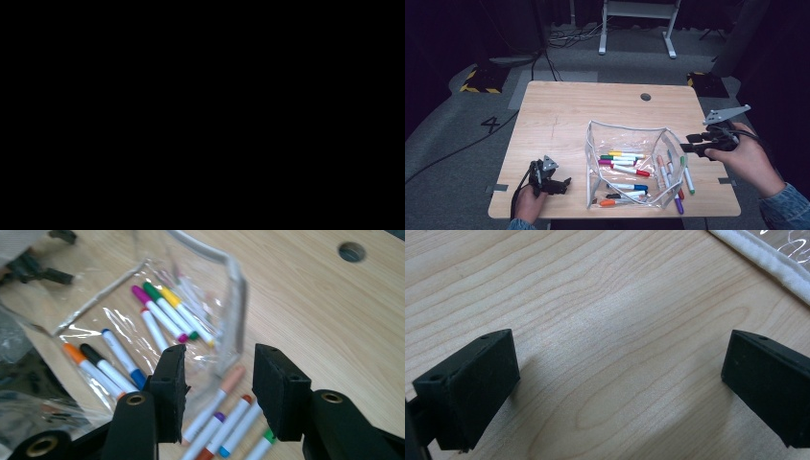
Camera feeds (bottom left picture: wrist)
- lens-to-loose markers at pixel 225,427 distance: 28.5 cm
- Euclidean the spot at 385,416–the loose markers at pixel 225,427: 22.1 cm
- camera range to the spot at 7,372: 36.9 cm
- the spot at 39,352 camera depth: 34.1 cm
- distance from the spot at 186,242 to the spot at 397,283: 41.1 cm
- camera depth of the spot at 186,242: 15.0 cm
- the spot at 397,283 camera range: 37.4 cm
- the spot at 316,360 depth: 32.8 cm
